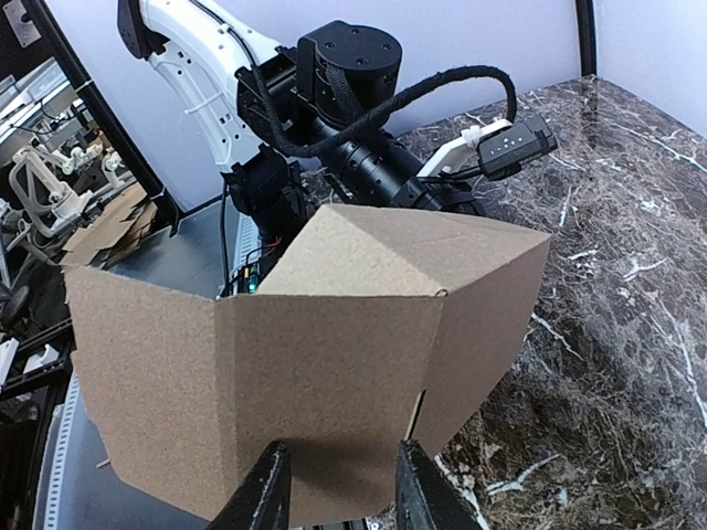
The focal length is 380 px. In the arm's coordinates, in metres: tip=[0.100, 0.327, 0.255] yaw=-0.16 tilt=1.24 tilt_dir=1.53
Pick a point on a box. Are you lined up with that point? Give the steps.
Box: at (331, 375)
Where the gripper would land if lowered vertically: (359, 469)
Offset right in the picture ~ 0.003 m
Offset up in the picture ~ 0.018 m
Picture right, in the arm's axes = (cos(yaw), sin(yaw)) = (cos(-0.16), sin(-0.16)) = (0.987, -0.159)
Picture up, in the arm's axes = (-sin(yaw), cos(yaw)) = (0.159, 0.987)
Move = offset right * picture right + offset up * picture up = 0.003 * (0.987, -0.159) + 0.018 * (0.159, 0.987) = (0.006, 0.017) m
Target = tip + move = (0.100, 0.327) + (0.006, 0.017) = (0.106, 0.344) m
Distance to move = sqrt(0.006**2 + 0.017**2) = 0.018 m
Lined up (within 0.02 m)? 0.018 < 0.02, so yes
